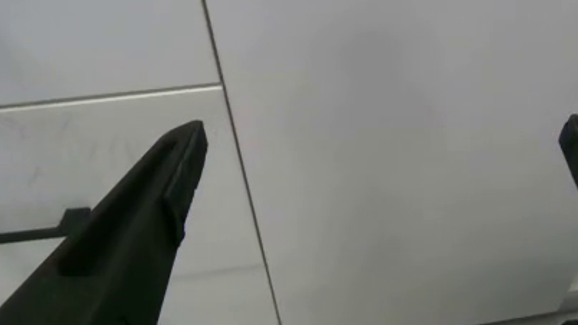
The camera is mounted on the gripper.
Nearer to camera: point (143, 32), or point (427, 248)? Should be point (143, 32).
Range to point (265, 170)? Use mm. About 405 millimetres from the camera.
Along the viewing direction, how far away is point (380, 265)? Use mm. Around 501 millimetres.
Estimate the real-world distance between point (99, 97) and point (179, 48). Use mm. Approximately 71 millimetres.
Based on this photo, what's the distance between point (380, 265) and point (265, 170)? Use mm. ~185 millimetres
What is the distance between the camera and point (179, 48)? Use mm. Point (179, 48) sits about 331 millimetres away.
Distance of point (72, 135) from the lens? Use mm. About 375 millimetres.
